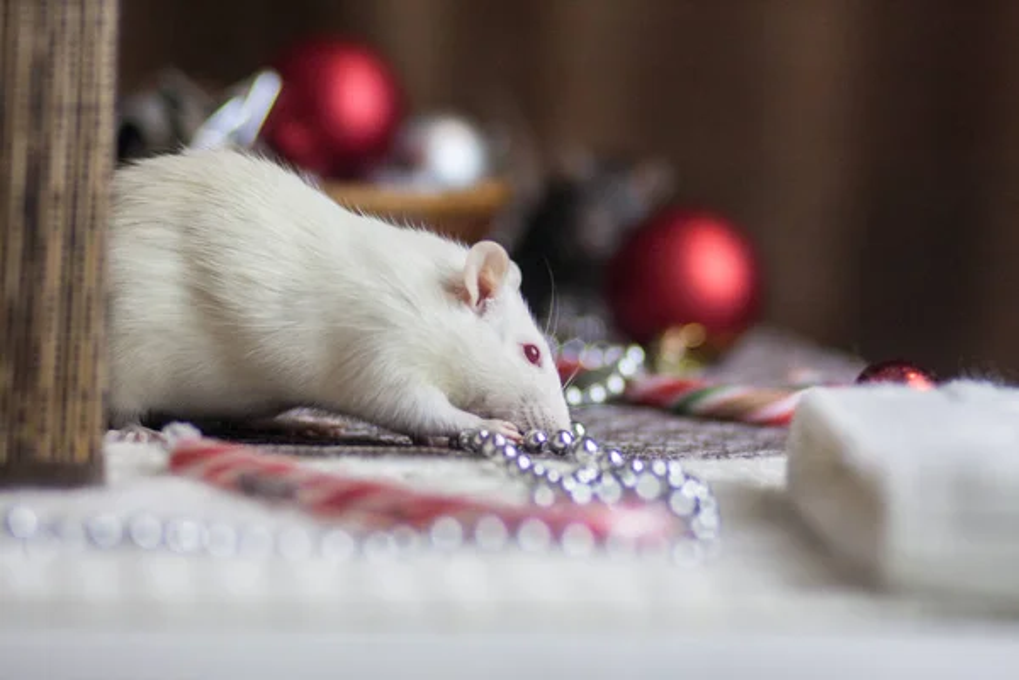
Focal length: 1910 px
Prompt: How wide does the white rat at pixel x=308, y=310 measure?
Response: ~7.0 cm

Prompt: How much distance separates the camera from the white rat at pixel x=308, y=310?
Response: ~61.8 cm

